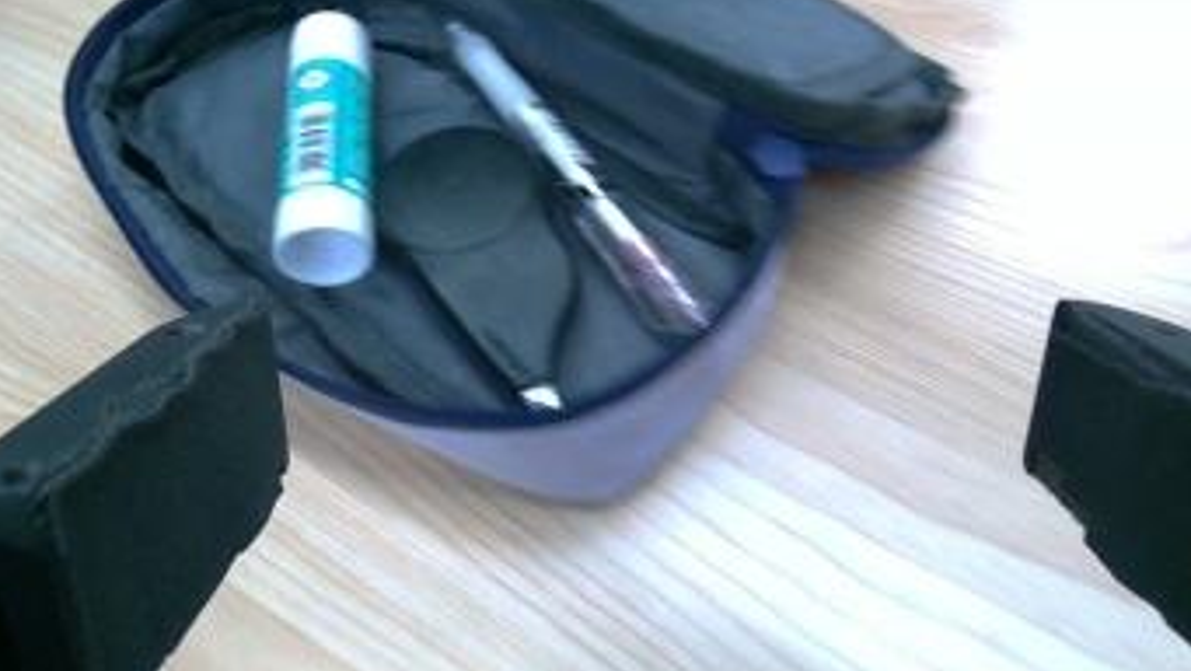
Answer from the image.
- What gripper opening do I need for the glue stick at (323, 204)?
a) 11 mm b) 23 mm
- b) 23 mm
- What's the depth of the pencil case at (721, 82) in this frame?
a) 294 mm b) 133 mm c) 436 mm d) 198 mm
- d) 198 mm
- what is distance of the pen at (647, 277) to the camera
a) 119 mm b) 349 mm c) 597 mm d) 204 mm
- d) 204 mm
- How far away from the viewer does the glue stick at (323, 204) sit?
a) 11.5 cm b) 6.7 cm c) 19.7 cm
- c) 19.7 cm
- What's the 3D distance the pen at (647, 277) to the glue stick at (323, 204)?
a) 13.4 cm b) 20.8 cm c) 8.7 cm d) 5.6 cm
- c) 8.7 cm
